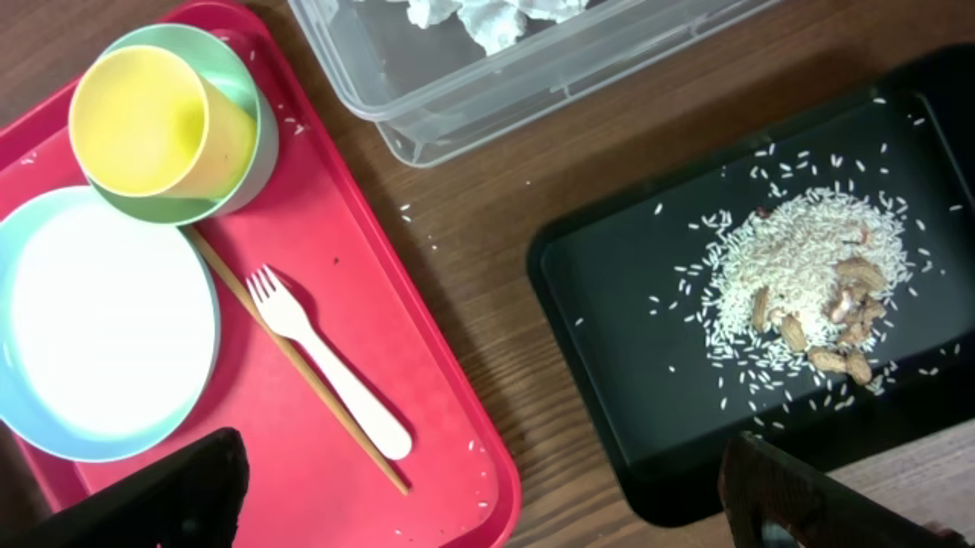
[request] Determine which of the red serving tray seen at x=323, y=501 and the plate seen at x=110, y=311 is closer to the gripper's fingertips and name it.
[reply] The red serving tray
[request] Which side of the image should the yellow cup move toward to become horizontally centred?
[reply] Right
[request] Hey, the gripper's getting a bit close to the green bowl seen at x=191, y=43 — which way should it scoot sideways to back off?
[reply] Right
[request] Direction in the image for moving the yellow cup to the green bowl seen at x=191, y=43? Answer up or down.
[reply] Up
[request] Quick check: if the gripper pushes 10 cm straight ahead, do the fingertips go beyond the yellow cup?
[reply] No
